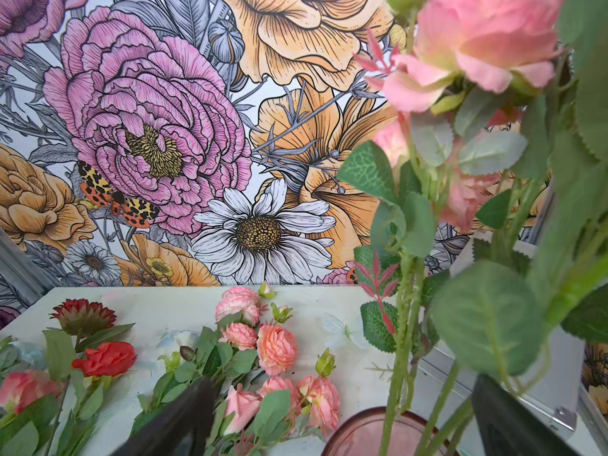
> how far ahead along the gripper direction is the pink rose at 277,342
23.3 cm
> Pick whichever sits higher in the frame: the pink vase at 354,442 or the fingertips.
the fingertips
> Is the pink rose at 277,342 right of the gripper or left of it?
left
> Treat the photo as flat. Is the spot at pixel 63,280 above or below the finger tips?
above
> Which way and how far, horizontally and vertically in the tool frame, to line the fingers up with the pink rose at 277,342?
left: 10.3 cm, down: 23.1 cm
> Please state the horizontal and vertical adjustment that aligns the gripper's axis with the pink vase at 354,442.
right: 0.8 cm, down: 11.1 cm
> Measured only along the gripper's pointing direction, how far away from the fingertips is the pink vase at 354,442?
4.0 cm
